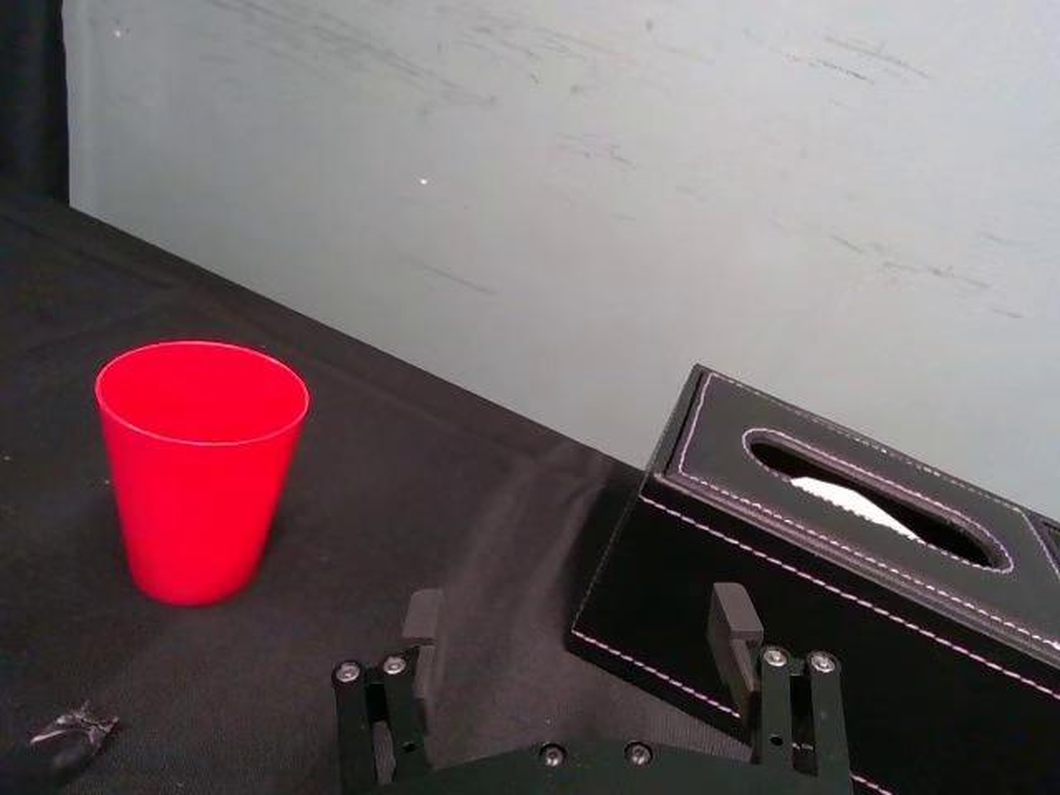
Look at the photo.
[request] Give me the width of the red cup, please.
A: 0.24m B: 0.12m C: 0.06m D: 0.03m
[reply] C
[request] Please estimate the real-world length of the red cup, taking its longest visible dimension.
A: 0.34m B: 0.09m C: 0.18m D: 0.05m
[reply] B
